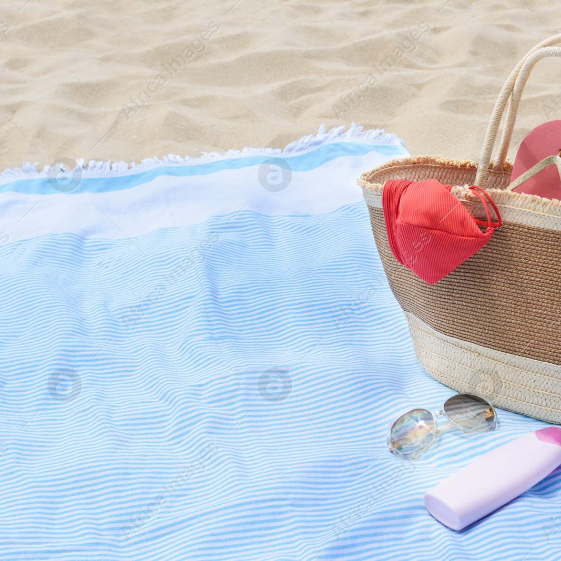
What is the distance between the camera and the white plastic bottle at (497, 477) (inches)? 37
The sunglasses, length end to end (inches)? 5
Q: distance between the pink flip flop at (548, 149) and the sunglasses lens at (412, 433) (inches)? 15
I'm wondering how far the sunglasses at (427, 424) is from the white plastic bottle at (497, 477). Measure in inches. 5
